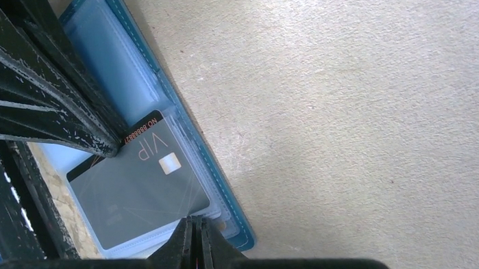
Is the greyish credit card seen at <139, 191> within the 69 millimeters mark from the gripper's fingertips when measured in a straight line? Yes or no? Yes.
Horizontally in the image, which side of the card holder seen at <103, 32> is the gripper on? Right.
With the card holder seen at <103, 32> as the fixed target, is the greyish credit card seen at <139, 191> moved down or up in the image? Up.
